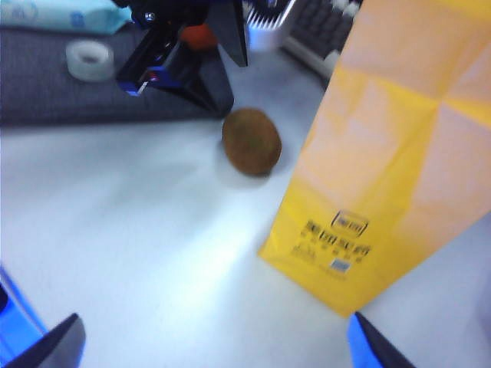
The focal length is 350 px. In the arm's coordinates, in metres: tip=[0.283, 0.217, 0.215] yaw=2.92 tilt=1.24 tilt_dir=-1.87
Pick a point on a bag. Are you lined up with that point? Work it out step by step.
Bag: pixel (398, 152)
Where the gripper would land if lowered vertically: below the picture
Error right in the picture ≈ 0.083 m
Error up in the picture ≈ 0.090 m
Picture right, in the arm's axes = (cos(yaw), sin(yaw)) = (cos(2.92), sin(2.92)) = (-0.976, 0.220)
Picture up, in the arm's axes = (-sin(yaw), cos(yaw)) = (-0.220, -0.976)
Move = error right × picture right + error up × picture up = 0.083 × (-0.976, 0.220) + 0.090 × (-0.220, -0.976) = (-0.101, -0.070) m
Goal = tip + move = (0.283, 0.217) + (-0.101, -0.070) = (0.182, 0.147) m
Distance to move = √((-0.101)² + (-0.070)²) = 0.123 m
Lined up (within 0.02 m)? 0.123 ≥ 0.02, so no
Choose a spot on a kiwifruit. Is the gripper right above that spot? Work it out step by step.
Kiwifruit: pixel (251, 141)
Where the gripper would land if lowered vertically: below the picture
Error right in the picture ≈ 0.035 m
Error up in the picture ≈ 0.214 m
Picture right, in the arm's axes = (cos(yaw), sin(yaw)) = (cos(2.92), sin(2.92)) = (-0.976, 0.220)
Picture up, in the arm's axes = (-sin(yaw), cos(yaw)) = (-0.220, -0.976)
Move = error right × picture right + error up × picture up = 0.035 × (-0.976, 0.220) + 0.214 × (-0.220, -0.976) = (-0.081, -0.201) m
Goal = tip + move = (0.283, 0.217) + (-0.081, -0.201) = (0.202, 0.016) m
Distance to move = √((-0.081)² + (-0.201)²) = 0.217 m
Lined up (within 0.02 m)? 0.217 ≥ 0.02, so no
